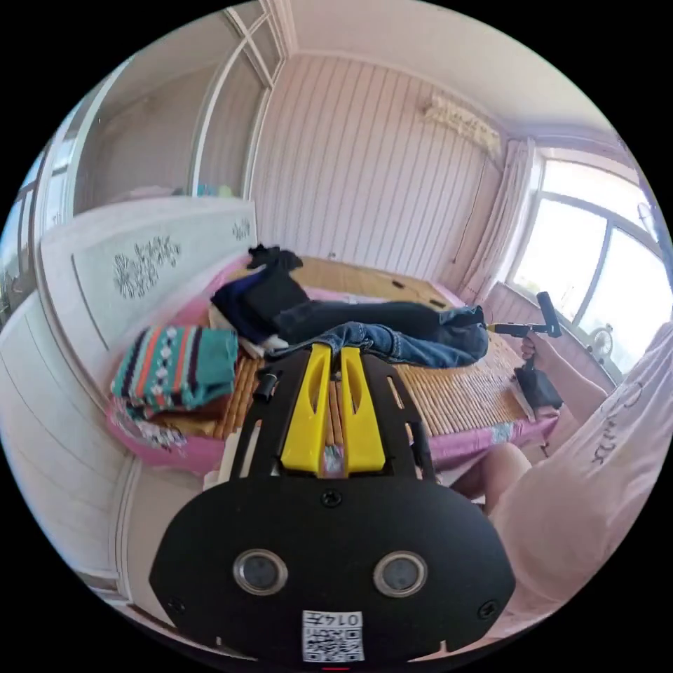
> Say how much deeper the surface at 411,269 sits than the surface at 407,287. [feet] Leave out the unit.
1.3
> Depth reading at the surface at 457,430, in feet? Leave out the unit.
1.9
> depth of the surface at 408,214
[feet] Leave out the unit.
5.9
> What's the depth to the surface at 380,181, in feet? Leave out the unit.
5.2
